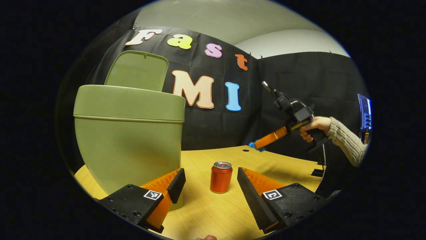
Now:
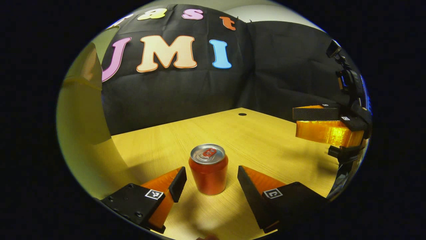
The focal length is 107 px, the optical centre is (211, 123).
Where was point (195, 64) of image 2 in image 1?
[212, 106]
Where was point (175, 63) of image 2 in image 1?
[197, 103]
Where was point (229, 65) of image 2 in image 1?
[239, 108]
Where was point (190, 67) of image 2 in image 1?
[208, 107]
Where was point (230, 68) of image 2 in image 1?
[239, 110]
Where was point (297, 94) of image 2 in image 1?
[295, 132]
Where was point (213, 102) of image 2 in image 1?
[223, 139]
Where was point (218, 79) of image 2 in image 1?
[229, 120]
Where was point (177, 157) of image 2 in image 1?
[195, 174]
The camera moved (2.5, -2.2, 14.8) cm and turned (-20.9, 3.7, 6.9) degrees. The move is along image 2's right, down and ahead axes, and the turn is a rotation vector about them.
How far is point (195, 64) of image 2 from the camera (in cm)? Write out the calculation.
In image 1: (212, 106)
Lens distortion: too large to triangulate
Depth ≈ 53.2 cm
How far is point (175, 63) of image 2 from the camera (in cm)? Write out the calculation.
In image 1: (197, 103)
Lens distortion: too large to triangulate
Depth ≈ 46.9 cm
